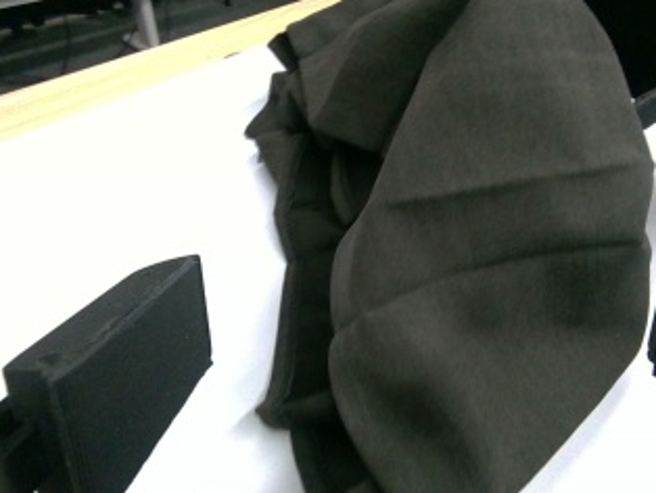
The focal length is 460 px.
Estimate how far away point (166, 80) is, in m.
0.425
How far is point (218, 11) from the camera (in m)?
2.016
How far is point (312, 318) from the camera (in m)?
0.259
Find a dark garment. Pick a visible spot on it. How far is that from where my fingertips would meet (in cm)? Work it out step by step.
Where the fingertips would meet: pixel (427, 272), depth ≈ 11.4 cm
Dark garment: pixel (446, 130), depth ≈ 18.8 cm
Ahead = object depth - fingertip depth = 18.8 - 11.4 = 7.4 cm
Right of the fingertips ≈ 1.4 cm
Down from the fingertips ≈ -5.4 cm
Straight-line distance = √(ahead² + right² + down²) = √(7.4² + 1.4² + (-5.4)²) = 9.3 cm
